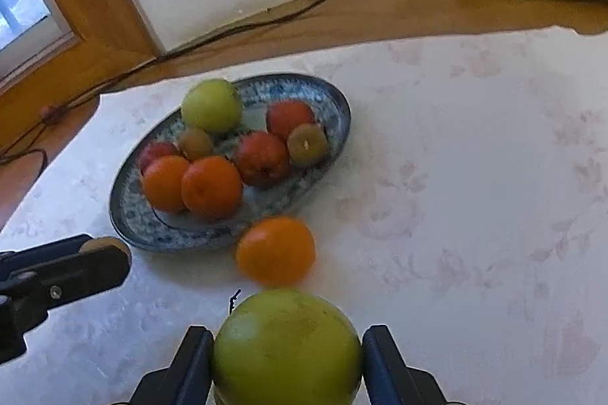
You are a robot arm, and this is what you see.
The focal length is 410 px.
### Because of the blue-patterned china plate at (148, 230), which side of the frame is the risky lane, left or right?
Left.

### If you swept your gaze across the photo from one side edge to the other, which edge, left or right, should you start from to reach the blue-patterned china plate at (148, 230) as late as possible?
Right.

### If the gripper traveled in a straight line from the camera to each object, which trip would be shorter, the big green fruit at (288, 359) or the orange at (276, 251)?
The big green fruit.

